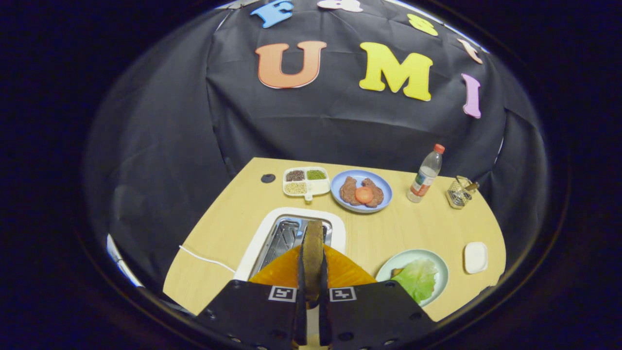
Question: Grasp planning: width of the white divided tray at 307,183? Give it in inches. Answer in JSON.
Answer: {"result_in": 6}

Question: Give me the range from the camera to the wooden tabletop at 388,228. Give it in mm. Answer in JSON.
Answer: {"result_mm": 374}

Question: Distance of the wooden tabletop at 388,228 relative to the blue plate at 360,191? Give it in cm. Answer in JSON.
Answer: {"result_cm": 16}

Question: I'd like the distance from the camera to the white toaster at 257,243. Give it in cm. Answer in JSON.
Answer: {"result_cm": 17}

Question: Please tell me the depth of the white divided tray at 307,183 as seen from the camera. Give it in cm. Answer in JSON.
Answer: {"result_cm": 51}

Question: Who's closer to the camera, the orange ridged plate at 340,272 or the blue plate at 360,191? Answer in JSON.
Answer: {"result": "orange ridged plate"}

